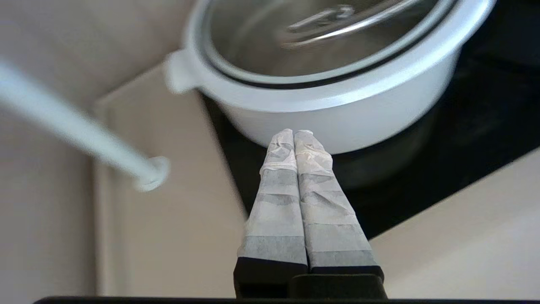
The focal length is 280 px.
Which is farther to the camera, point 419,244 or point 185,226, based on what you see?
point 185,226

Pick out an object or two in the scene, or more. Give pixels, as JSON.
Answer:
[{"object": "lid", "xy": [295, 46]}]

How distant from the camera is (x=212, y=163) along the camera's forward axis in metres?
0.390

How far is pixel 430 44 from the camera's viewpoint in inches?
8.97

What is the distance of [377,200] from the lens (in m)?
0.298

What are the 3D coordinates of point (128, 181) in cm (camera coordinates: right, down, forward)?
(-22.2, 4.0, 42.1)

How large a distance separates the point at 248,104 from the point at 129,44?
12.94 inches

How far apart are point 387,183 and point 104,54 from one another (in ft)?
1.594

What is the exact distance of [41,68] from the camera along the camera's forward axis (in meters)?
0.435

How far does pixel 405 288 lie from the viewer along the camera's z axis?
257 millimetres

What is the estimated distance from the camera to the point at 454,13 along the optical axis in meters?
0.234

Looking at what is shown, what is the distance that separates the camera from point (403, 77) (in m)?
0.225

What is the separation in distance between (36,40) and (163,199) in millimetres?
311

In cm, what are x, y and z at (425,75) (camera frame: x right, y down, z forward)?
(14.7, -7.7, 25.8)

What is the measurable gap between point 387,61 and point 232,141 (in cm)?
23.4

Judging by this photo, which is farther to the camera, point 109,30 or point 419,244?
point 109,30

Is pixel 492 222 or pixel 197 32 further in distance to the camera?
pixel 197 32

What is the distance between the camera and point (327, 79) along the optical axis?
0.242m
